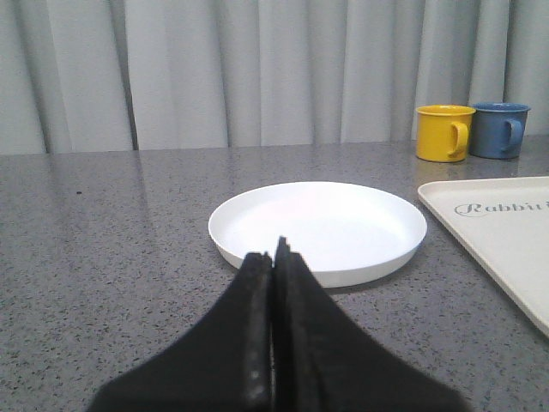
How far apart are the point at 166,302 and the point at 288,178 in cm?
28.8

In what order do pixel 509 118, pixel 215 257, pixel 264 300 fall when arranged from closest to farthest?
pixel 264 300, pixel 215 257, pixel 509 118

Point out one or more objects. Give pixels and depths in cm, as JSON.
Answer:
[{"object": "plate", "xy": [317, 228], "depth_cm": 39.4}]

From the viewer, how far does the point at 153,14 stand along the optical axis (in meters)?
0.643

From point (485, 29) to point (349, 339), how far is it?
2.353 ft

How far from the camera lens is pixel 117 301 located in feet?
0.969

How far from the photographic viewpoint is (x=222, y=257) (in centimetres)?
35.2

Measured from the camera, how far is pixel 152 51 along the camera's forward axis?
2.176 ft

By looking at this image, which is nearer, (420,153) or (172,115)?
(420,153)

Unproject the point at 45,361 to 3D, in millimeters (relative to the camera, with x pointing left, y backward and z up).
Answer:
(131, -241, -99)

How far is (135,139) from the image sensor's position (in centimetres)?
73.4

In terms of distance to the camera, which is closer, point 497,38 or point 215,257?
point 215,257

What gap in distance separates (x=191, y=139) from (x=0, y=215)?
0.318 metres

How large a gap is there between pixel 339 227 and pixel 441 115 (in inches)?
10.43

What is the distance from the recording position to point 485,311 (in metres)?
0.267

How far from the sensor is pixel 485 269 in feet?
0.990

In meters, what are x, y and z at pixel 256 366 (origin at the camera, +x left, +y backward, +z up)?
(0.003, -0.066, -0.028)

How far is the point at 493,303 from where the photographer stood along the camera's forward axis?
0.274 metres
